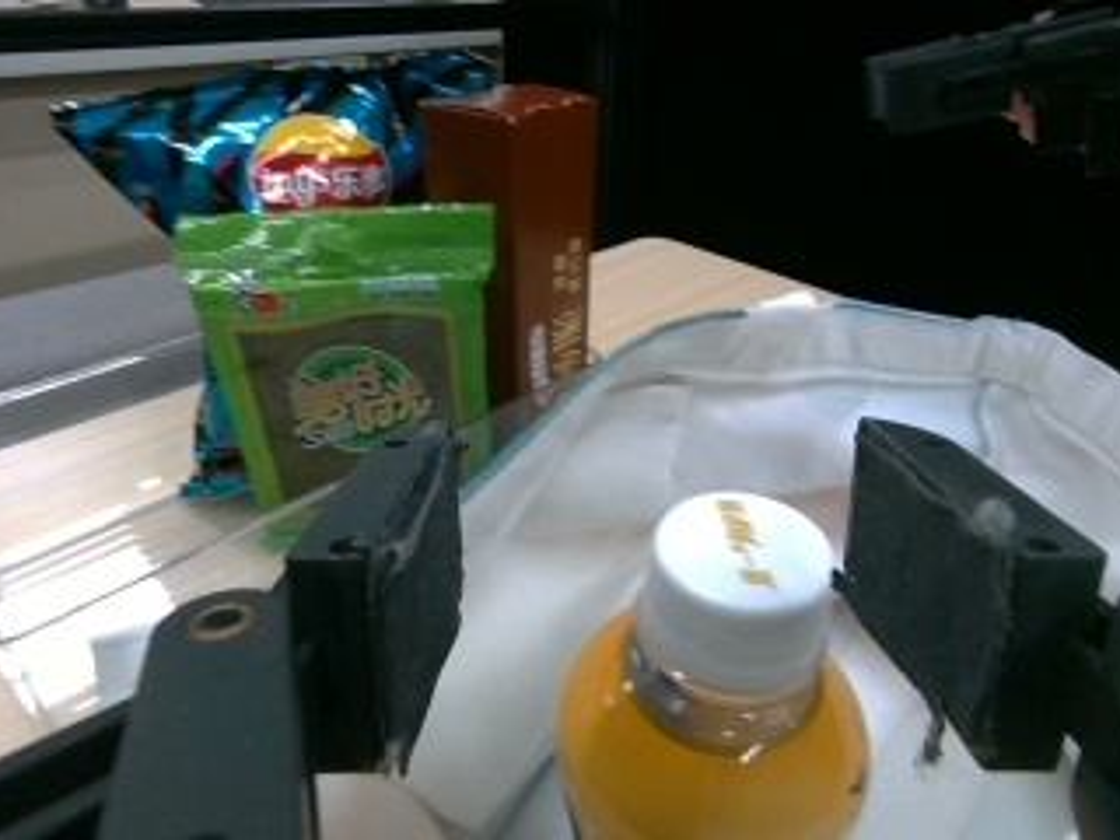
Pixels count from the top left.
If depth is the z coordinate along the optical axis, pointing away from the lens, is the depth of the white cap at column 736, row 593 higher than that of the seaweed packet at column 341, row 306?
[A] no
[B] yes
A
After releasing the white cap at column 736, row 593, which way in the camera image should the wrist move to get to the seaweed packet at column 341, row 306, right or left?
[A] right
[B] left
B
